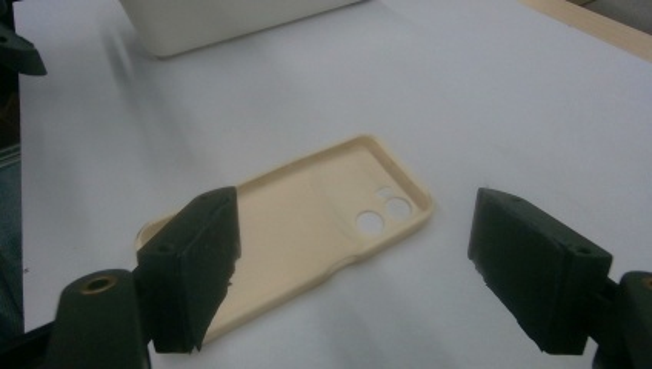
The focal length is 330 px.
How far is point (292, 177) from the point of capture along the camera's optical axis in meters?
0.231

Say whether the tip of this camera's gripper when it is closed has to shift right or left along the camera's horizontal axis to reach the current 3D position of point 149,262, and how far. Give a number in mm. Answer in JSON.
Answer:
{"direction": "left", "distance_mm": 43}

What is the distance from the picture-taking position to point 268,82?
0.299m

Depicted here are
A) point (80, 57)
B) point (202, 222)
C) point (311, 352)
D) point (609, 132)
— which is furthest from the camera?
point (80, 57)

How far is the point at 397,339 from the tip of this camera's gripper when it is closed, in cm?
9.3

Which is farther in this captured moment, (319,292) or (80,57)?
(80,57)

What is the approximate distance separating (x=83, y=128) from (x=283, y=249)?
8.06 inches

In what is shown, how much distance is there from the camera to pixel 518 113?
0.870 feet

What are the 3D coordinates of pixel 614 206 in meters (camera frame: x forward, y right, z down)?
(0.210, 0.183, 0.013)

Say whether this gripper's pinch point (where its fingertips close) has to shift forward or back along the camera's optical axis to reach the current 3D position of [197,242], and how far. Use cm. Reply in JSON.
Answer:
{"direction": "back", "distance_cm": 4.1}

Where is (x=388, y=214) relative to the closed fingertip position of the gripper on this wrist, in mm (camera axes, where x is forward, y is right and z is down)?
(99, 31, 10)

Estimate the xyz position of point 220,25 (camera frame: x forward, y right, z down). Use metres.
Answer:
(0.322, -0.101, -0.155)

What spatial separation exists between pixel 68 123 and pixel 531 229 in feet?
1.090

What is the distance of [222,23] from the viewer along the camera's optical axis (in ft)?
1.056

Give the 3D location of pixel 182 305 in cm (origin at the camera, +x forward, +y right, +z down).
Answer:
(6.6, -2.8, 2.4)

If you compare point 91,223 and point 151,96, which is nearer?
point 91,223

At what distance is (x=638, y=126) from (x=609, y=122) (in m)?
0.019

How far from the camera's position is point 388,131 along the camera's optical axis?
25.7 centimetres

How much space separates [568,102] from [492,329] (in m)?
0.208

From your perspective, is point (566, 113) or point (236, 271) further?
point (566, 113)

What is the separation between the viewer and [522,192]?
219 millimetres

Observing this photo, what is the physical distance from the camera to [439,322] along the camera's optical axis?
0.565ft

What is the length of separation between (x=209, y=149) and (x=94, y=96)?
0.451 feet

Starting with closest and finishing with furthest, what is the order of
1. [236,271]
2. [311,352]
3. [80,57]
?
[311,352], [236,271], [80,57]

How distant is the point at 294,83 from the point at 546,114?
0.208 meters

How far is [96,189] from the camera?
0.231 m

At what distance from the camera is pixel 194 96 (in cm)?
29.0
